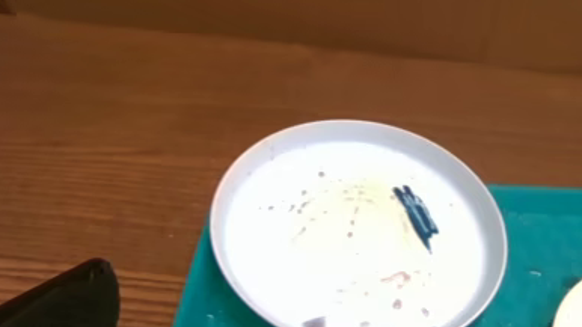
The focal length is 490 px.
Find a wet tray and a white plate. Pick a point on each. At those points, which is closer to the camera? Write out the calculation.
Wet tray: at (576, 229), depth ≈ 36.0 cm
White plate: at (329, 267), depth ≈ 30.0 cm
Comparison: 30.0 < 36.0
Answer: white plate
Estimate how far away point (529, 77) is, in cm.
59.9
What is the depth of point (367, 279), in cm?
29.5
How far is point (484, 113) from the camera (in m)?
0.507
